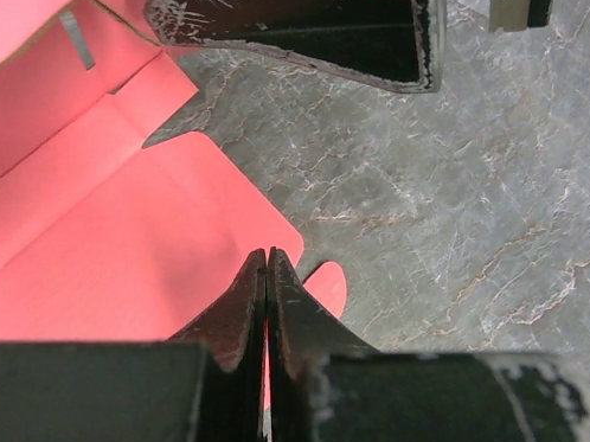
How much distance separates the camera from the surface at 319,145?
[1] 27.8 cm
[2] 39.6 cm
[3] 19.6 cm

[3] 19.6 cm

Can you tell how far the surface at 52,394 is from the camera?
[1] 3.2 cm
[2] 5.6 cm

[1] 3.2 cm

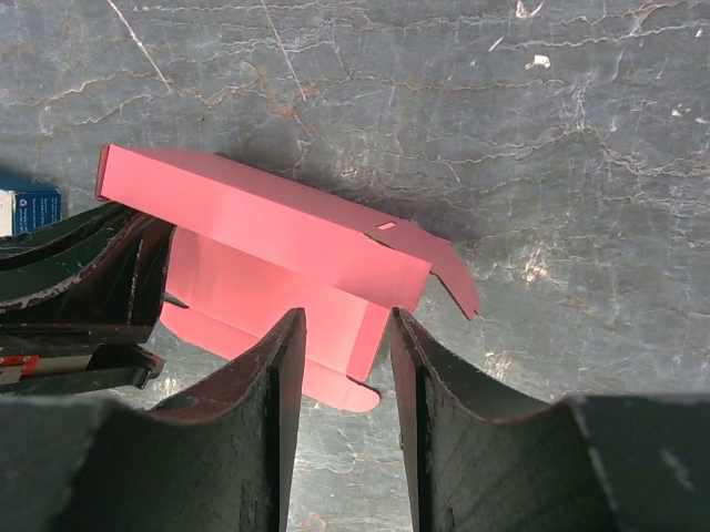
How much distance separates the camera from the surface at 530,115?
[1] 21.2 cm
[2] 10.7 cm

[1] 21.2 cm

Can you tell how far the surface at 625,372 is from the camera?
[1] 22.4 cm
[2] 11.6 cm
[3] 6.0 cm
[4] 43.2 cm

[1] 22.4 cm

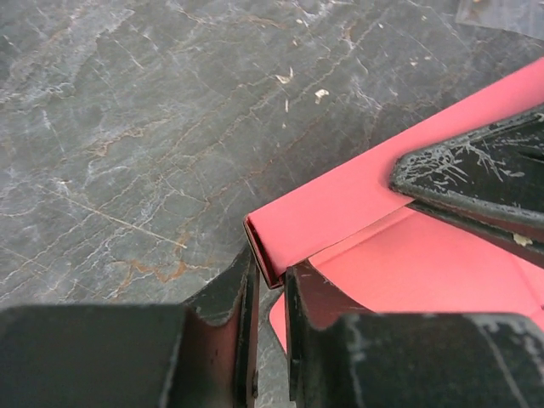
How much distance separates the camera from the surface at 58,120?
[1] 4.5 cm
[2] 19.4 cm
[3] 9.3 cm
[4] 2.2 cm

[2] 19.4 cm

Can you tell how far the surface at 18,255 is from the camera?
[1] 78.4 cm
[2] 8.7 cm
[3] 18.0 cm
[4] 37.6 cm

[3] 18.0 cm

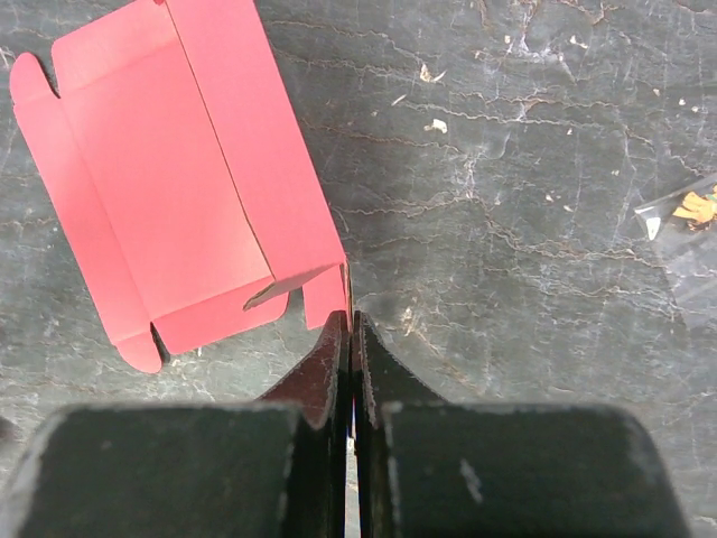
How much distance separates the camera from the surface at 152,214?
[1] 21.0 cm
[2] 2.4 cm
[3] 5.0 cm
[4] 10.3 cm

[1] 21.0 cm

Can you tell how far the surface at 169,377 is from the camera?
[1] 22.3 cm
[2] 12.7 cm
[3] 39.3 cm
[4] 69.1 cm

[1] 22.3 cm

